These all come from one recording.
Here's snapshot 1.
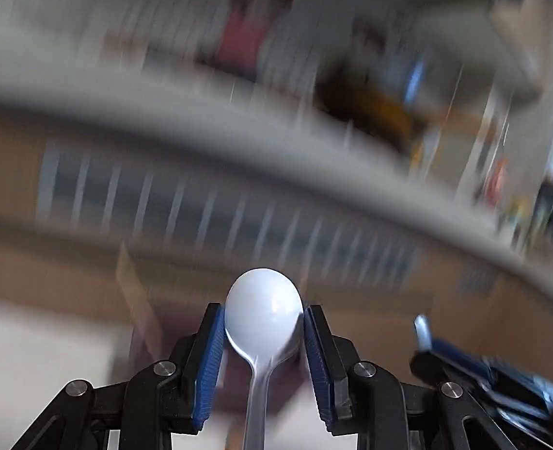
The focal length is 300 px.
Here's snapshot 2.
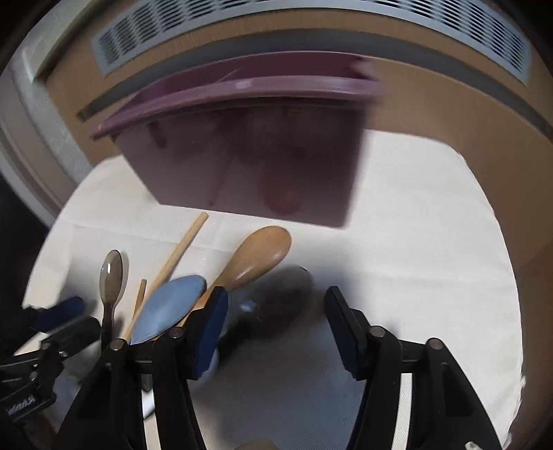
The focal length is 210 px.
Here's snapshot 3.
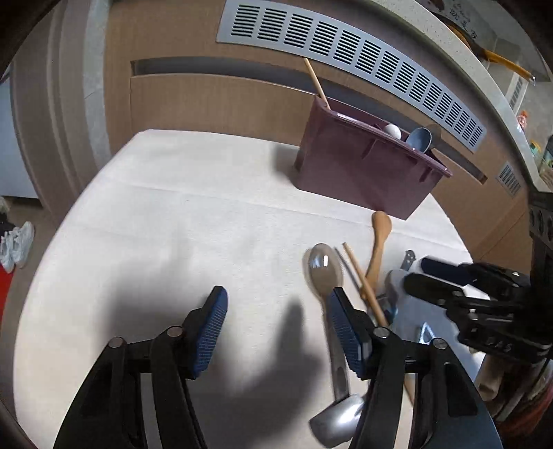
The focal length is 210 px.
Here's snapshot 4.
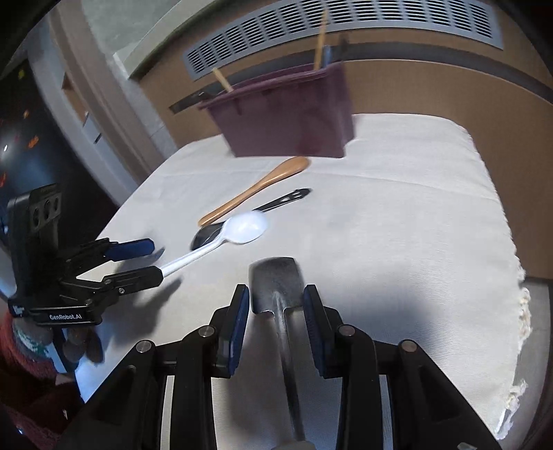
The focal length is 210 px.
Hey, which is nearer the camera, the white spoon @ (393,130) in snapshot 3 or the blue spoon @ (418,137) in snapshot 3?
The nearer one is the white spoon.
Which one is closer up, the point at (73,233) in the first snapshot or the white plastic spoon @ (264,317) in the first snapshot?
It looks like the white plastic spoon @ (264,317) in the first snapshot is nearer.
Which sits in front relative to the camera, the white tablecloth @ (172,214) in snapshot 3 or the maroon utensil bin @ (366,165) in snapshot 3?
I'd say the white tablecloth.
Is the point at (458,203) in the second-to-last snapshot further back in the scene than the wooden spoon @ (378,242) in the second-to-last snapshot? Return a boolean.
true
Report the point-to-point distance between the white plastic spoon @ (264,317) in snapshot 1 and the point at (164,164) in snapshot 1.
About 0.234 m.
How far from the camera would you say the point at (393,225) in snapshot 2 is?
Roughly 0.152 m from the viewpoint.
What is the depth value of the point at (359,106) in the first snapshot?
Close to 0.576 m.
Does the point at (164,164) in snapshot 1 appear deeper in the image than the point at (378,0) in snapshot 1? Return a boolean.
false
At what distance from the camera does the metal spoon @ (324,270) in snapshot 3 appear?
Roughly 0.172 m from the viewpoint.
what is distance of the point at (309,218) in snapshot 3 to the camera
It's roughly 0.221 m from the lens.
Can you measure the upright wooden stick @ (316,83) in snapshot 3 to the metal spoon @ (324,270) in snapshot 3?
0.217 m
